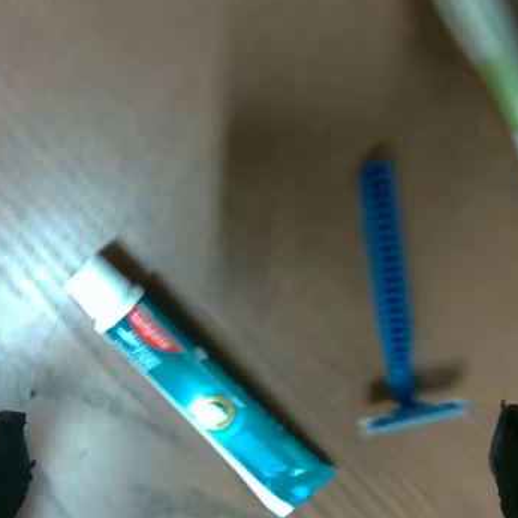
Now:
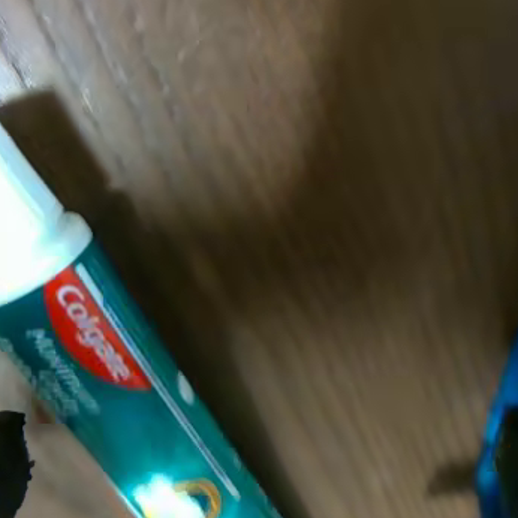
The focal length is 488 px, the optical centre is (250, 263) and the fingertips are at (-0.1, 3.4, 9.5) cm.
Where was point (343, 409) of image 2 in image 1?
[295, 357]
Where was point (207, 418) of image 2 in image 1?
[218, 368]
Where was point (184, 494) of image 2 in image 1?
[211, 403]
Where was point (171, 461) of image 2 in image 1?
[201, 387]
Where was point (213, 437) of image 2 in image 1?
[222, 377]
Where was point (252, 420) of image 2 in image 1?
[248, 371]
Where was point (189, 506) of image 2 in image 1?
[216, 410]
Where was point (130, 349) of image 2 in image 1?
[168, 335]
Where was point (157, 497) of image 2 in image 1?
[200, 407]
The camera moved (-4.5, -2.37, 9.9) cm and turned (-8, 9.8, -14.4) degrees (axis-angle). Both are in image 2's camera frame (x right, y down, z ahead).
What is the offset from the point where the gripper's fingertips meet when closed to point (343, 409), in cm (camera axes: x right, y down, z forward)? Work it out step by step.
In image 1: (295, 357)
Lens distortion: small
Corrected for the turn = (295, 357) rotated by (8, -9.8, 14.4) degrees = (196, 286)
Disparity in x = 196 - 343 = -147 px
Pixels from centre = 196 - 250 = -54 px
Depth = (focal length * move right - pixels from centre * move ahead) / disparity = (488 * (-4.5) - (-54) * 9.9) / (-147) = (-2196 - (-534.6)) / (-147) = -1661.4 / (-147) = 11.3 cm
Right of the camera = (x - centre x) * depth / focal length = (343 - 250) * 11.3 / 488 = 2.2 cm
Down from the camera = (y - centre y) * depth / focal length = (409 - 263) * 11.3 / 488 = 3.4 cm
Offset = (right, down, depth) - fingertips = (2.2, 3.4, 11.3) - (-0.1, 3.4, 9.5) = (2.3, 0.0, 1.8) cm
Between the fingers? no
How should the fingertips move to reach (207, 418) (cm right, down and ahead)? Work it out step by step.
In image 1: (218, 368)
Lens distortion: small
Corrected for the turn = (218, 368) rotated by (8, -9.8, 14.4) degrees = (117, 279)
Disparity in y = 279 - 418 = -139 px
Pixels from centre = 279 - 263 = 16 px
Depth = (focal length * move down - pixels from centre * move ahead) / disparity = (488 * (-2.37) - 16 * 9.9) / (-139) = (-1156.56 - 158.4) / (-139) = -1314.96 / (-139) = 9.5 cm
Right of the camera = (x - centre x) * depth / focal length = (207 - 250) * 9.5 / 488 = -0.8 cm
Down from the camera = (y - centre y) * depth / focal length = (418 - 263) * 9.5 / 488 = 3.0 cm
Offset = (right, down, depth) - fingertips = (-0.8, 3.0, 9.5) - (-0.1, 3.4, 9.5) = (-0.7, -0.4, 0.0) cm
Between the fingers? yes
